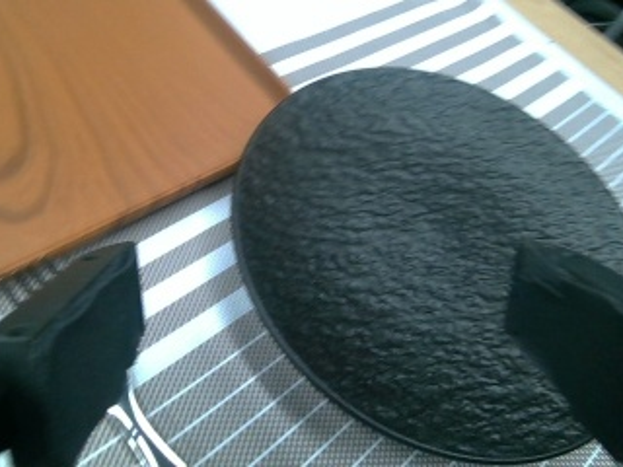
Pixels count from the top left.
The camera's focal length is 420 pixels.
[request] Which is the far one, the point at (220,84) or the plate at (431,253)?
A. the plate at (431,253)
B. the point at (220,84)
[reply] B
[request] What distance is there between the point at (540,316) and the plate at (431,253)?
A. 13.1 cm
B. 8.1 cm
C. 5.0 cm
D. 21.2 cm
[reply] A
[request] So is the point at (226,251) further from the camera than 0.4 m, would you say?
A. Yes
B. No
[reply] B
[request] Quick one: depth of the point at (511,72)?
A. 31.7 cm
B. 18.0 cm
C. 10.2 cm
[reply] A
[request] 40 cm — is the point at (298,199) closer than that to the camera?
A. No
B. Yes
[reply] B
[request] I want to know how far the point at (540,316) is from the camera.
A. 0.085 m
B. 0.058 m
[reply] A
